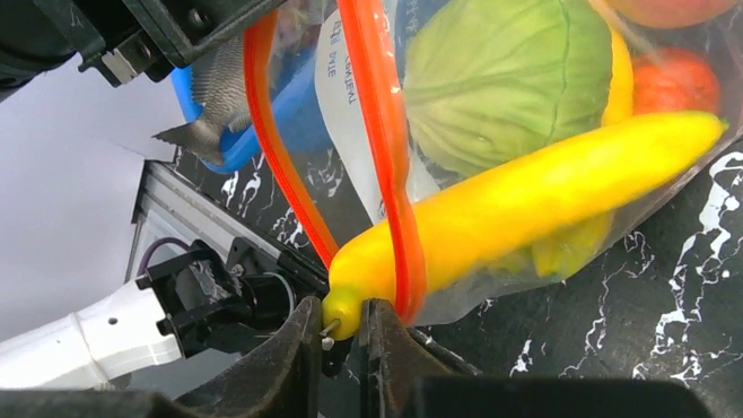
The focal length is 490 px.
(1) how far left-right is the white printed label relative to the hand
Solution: left by 0.5 cm
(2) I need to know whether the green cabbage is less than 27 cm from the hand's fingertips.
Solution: yep
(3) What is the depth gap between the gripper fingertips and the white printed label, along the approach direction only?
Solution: 12.2 cm
